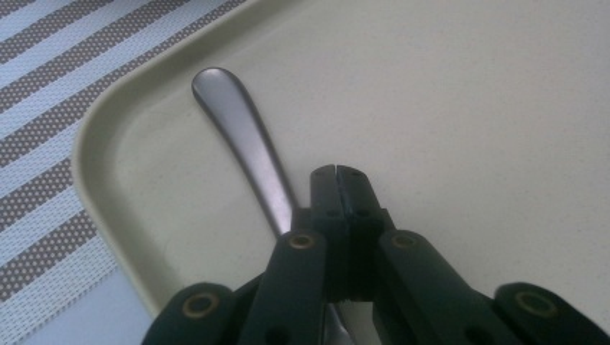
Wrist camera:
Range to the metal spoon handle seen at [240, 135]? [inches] About 4.7 inches.
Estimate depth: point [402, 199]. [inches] About 4.6 inches.
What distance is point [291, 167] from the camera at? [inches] About 4.7 inches.
